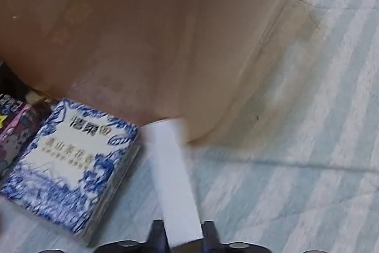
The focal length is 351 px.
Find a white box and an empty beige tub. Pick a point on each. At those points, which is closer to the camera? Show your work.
White box: pixel (174, 181), depth ≈ 13.4 cm
Empty beige tub: pixel (112, 7), depth ≈ 10.7 cm
Depths: 10.7 < 13.4
Closer: empty beige tub
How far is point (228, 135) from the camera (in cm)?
19.3
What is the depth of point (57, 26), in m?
0.127
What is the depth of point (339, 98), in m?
0.216
